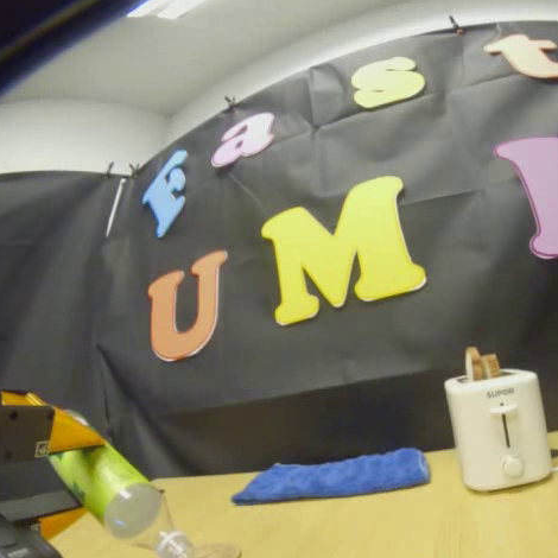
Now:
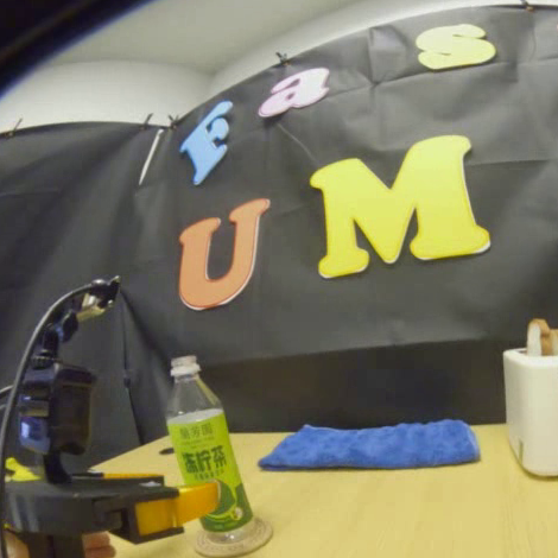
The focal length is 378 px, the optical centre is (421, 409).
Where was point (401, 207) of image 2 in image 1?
[344, 252]
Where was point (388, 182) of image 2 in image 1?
[331, 228]
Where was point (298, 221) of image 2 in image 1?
[254, 271]
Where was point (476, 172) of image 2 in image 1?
[409, 211]
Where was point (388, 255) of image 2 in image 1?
[336, 299]
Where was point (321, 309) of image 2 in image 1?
[280, 354]
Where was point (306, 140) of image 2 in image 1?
[256, 190]
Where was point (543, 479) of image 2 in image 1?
[484, 493]
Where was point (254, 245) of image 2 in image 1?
[216, 296]
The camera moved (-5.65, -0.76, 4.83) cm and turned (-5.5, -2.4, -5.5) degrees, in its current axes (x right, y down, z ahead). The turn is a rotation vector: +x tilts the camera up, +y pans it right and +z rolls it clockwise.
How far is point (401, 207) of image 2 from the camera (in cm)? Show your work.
Same point in image 1: (344, 252)
Lens distortion: too large to triangulate
Estimated depth ≈ 65.9 cm
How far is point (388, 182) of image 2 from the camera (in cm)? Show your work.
Same point in image 1: (331, 228)
Lens distortion: too large to triangulate
Estimated depth ≈ 65.6 cm
